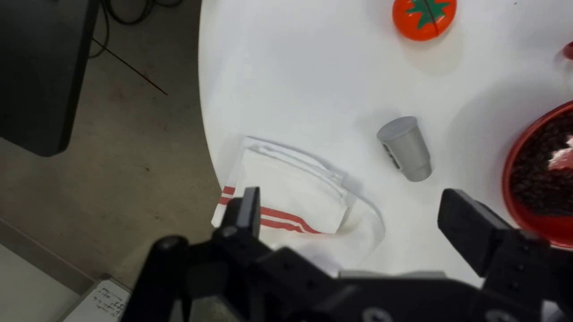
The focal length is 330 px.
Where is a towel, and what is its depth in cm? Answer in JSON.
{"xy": [321, 222], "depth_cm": 40.3}
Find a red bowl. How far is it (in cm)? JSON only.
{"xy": [553, 227], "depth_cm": 34.5}
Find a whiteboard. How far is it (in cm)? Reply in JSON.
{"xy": [100, 307], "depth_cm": 149.1}
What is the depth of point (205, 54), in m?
0.41
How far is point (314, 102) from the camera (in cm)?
40.3
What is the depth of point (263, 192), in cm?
41.1
